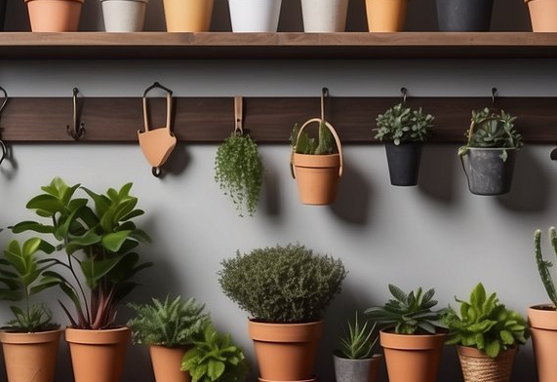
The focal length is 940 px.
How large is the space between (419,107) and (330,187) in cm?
30

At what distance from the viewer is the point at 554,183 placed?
221 cm

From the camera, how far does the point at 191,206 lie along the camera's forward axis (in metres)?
2.23

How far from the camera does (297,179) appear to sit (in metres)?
2.14

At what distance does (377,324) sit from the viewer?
7.05 ft

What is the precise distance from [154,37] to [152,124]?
0.87ft

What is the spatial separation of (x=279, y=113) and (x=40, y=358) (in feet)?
2.55

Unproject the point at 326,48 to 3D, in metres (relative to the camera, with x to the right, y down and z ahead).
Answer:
(0.10, -0.31, 2.04)

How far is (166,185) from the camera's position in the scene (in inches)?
87.8

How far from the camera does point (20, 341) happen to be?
208 centimetres

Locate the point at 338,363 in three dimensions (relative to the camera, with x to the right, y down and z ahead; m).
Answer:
(0.13, 0.38, 2.07)

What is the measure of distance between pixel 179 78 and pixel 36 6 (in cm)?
36

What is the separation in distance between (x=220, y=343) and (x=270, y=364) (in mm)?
120

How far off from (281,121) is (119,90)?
0.39 m

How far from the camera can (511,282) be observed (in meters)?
2.21

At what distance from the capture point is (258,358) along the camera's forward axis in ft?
6.92

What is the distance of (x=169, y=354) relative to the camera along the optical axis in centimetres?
206

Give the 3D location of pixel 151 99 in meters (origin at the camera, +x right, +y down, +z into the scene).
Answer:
(-0.30, -0.22, 2.21)
